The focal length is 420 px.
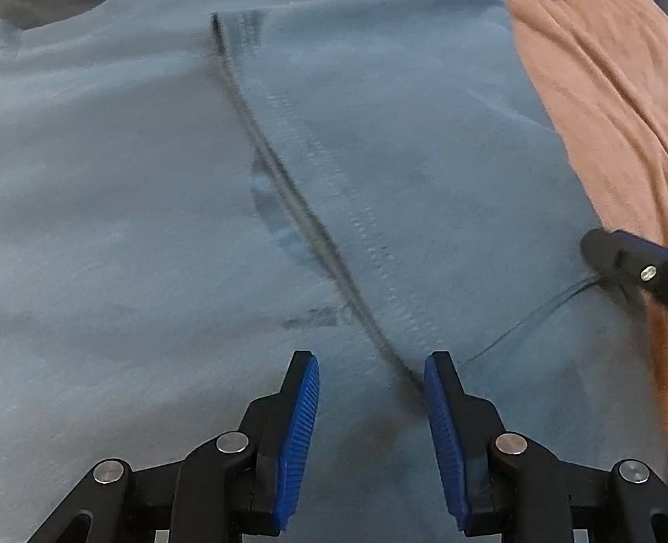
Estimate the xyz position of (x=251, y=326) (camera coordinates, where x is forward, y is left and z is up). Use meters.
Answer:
(0.134, 0.027, -0.018)

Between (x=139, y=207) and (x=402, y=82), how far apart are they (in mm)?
129

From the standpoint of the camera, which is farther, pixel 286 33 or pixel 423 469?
pixel 286 33

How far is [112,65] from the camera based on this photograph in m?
0.155

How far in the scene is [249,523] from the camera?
0.225 ft

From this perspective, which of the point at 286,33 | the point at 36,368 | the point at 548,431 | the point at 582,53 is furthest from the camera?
the point at 582,53

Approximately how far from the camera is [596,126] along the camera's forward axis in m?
0.210

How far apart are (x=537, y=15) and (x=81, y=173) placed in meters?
0.293

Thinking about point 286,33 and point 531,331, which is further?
point 286,33

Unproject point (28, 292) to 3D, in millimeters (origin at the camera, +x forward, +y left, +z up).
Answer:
(119, 108, -9)

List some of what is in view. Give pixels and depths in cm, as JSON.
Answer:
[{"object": "grey T-shirt", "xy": [92, 205], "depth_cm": 13.6}]

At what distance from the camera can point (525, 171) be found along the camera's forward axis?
177mm

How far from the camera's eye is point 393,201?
0.522ft

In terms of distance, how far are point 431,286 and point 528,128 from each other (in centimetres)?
10.6

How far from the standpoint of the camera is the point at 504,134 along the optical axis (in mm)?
182

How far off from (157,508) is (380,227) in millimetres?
119

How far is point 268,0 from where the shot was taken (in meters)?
0.182

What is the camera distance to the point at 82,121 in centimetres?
14.5
